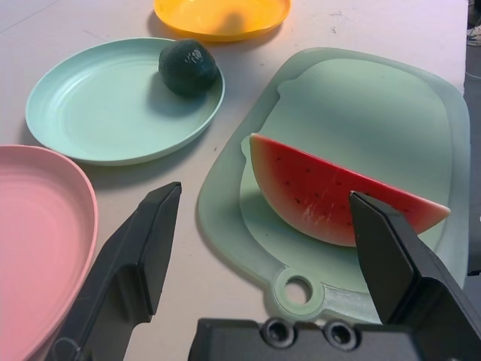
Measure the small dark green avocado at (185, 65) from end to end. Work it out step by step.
Real size: about 6.0 cm
Opposite edges: (171, 44), (204, 93)
Size in the image = sqrt((204 - 171)^2 + (93 - 44)^2) = 59 px
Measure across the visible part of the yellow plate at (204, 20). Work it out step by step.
Real size: about 17.5 cm
Opposite edges: (161, 20), (282, 20)
Size in the image = 282 - 161 = 121 px
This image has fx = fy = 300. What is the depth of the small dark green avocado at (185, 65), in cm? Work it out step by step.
Distance from the camera = focal length * real size / size in the image = 300 * 6.0 / 59 = 30.5 cm
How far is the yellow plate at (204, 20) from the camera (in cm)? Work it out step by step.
Distance from the camera = focal length * real size / size in the image = 300 * 17.5 / 121 = 43.4 cm
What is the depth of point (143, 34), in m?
0.42
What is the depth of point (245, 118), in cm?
32.2
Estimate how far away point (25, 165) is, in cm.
26.5
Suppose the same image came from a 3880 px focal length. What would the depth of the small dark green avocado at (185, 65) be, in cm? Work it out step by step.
Distance from the camera = focal length * real size / size in the image = 3880 * 6.0 / 59 = 394.6 cm
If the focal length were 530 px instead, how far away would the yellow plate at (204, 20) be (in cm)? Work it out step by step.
Distance from the camera = focal length * real size / size in the image = 530 * 17.5 / 121 = 76.7 cm
